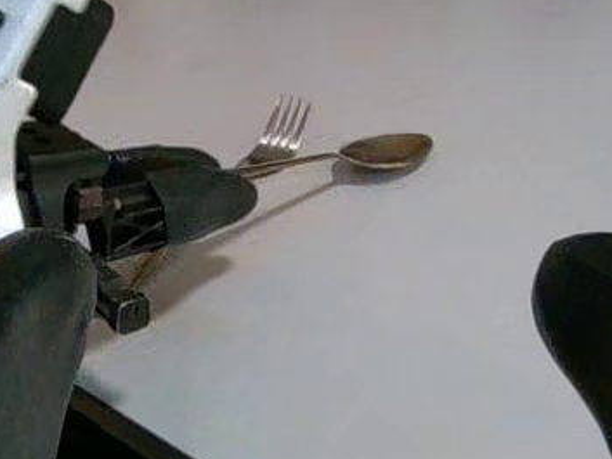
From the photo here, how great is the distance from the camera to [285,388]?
0.726ft

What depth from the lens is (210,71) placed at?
466 mm

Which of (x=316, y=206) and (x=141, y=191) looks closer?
(x=141, y=191)

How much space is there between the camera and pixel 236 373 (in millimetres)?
227

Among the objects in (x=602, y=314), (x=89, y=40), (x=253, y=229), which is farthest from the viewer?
(x=253, y=229)

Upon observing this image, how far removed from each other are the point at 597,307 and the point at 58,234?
0.228ft

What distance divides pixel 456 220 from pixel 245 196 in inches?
3.48

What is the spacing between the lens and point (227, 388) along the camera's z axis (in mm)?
222

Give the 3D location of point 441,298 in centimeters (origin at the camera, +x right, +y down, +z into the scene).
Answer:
(4.8, 2.5, 25.3)

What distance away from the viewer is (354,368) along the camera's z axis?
0.745 ft

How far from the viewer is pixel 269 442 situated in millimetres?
205

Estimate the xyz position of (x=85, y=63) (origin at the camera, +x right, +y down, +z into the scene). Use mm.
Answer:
(-67, -51, 210)

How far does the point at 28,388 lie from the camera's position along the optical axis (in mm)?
76

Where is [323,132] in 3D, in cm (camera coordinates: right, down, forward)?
(0.9, -5.2, 37.4)

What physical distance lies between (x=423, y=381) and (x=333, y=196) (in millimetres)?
117

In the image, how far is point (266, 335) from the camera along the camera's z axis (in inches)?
9.47

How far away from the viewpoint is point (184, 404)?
0.22 m

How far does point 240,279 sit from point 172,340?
0.04 metres

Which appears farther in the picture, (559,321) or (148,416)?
(148,416)

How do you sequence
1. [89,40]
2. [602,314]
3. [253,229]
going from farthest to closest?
[253,229], [89,40], [602,314]

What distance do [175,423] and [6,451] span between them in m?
0.15

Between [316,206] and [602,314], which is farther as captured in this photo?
[316,206]

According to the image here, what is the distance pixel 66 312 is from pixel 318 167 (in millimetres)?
258
